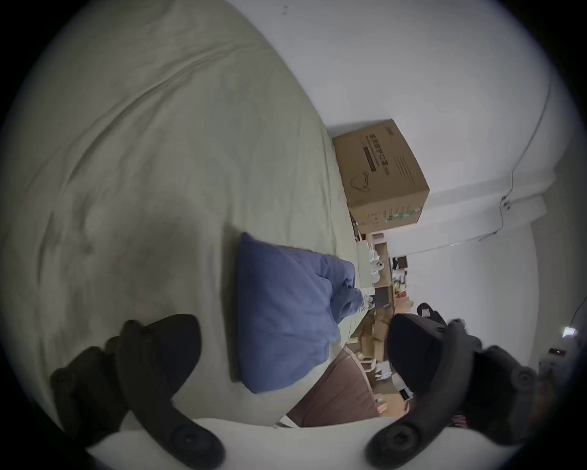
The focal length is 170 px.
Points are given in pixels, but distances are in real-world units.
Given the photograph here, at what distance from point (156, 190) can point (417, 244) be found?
3.470 metres

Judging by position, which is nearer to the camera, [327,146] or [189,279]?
[189,279]

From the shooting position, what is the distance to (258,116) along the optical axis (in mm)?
239

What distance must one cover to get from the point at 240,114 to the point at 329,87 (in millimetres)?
902

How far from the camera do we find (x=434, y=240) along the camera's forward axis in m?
2.503

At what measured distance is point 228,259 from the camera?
150mm

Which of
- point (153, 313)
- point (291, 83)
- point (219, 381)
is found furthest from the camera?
point (291, 83)

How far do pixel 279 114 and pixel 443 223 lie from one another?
139.18 inches

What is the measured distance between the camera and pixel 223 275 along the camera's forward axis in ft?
0.462

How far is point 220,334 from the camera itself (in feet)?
0.407

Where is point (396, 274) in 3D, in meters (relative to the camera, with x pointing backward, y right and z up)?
(-2.597, 1.758, -0.652)

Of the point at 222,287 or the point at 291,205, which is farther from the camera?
the point at 291,205

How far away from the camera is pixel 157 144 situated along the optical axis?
0.312 ft

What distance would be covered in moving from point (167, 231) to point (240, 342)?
0.112 metres

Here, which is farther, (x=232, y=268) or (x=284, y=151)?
(x=284, y=151)

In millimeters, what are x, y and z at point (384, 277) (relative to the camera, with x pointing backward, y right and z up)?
(-1710, 999, -463)

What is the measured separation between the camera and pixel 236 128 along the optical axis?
18.5 cm

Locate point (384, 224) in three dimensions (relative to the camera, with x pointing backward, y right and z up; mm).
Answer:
(-1158, 658, 83)

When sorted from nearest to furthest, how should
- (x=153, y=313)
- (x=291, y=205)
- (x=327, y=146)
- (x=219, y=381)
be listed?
1. (x=153, y=313)
2. (x=219, y=381)
3. (x=291, y=205)
4. (x=327, y=146)

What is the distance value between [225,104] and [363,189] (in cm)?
89.8

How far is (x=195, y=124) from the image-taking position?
5.10 inches

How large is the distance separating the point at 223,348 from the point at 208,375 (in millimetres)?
28

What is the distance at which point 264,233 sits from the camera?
0.205 metres
